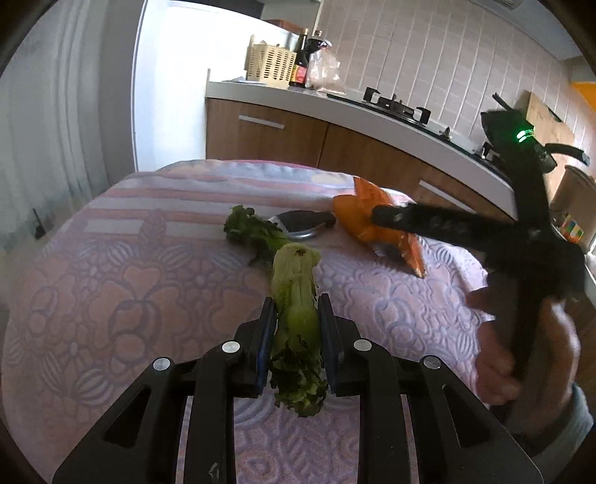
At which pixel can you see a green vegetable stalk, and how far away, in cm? (295,298), 11 cm
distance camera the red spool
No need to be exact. not in frame
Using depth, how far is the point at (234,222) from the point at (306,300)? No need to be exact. 10 cm
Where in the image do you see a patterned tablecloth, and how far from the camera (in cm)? (111,290), 13 cm
